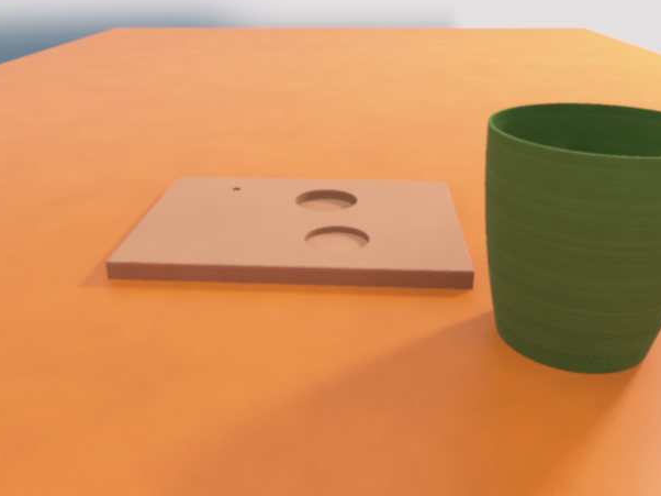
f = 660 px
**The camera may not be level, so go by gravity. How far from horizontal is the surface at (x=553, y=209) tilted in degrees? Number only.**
87

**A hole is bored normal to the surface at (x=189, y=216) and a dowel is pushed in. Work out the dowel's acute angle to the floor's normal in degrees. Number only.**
0

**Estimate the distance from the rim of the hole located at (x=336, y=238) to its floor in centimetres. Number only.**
0.4

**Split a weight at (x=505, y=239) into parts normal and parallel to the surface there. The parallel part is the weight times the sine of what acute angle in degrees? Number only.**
83

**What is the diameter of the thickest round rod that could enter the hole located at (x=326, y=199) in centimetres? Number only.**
4.1

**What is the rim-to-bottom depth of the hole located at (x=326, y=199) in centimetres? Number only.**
0.7

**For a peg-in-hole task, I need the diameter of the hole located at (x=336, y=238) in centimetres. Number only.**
3.7

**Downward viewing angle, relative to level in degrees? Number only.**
24

